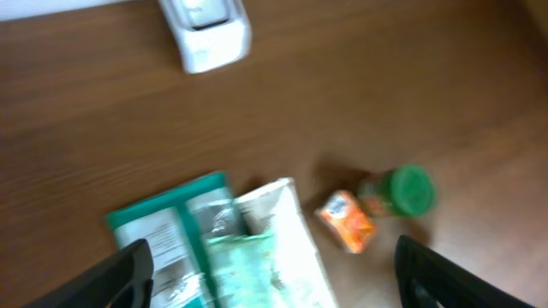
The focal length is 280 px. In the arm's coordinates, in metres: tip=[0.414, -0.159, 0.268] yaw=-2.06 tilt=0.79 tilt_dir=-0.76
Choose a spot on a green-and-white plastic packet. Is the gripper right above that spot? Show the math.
Green-and-white plastic packet: at (269, 205)
Going straight down, the gripper lands at: (217, 244)
Gap right in the picture ≈ 0.062 m
Gap up in the picture ≈ 0.047 m
Picture right, in the arm's axes = (cos(yaw), sin(yaw)) = (cos(-2.06), sin(-2.06)) = (-0.470, -0.883)
Picture up, in the arm's axes = (-sin(yaw), cos(yaw)) = (0.883, -0.470)
Move = gap right × picture right + gap up × picture up = 0.062 × (-0.470, -0.883) + 0.047 × (0.883, -0.470) = (0.012, -0.077) m
Goal = tip + move = (0.414, -0.159) + (0.012, -0.077) = (0.426, -0.236) m
Distance to move = √(0.012² + (-0.077)²) = 0.078 m
Lined up (within 0.02 m)? 0.078 ≥ 0.02, so no
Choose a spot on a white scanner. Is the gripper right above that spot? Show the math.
White scanner: at (208, 22)
Going straight down, the gripper lands at: (217, 244)
Gap right in the picture ≈ -0.034 m
Gap up in the picture ≈ 0.272 m
Picture right, in the arm's axes = (cos(yaw), sin(yaw)) = (cos(-2.06), sin(-2.06)) = (-0.470, -0.883)
Picture up, in the arm's axes = (-sin(yaw), cos(yaw)) = (0.883, -0.470)
Move = gap right × picture right + gap up × picture up = -0.034 × (-0.470, -0.883) + 0.272 × (0.883, -0.470) = (0.256, -0.098) m
Goal = tip + move = (0.414, -0.159) + (0.256, -0.098) = (0.670, -0.257) m
Distance to move = √(0.256² + (-0.098)²) = 0.274 m
Lined up (within 0.02 m)? 0.274 ≥ 0.02, so no
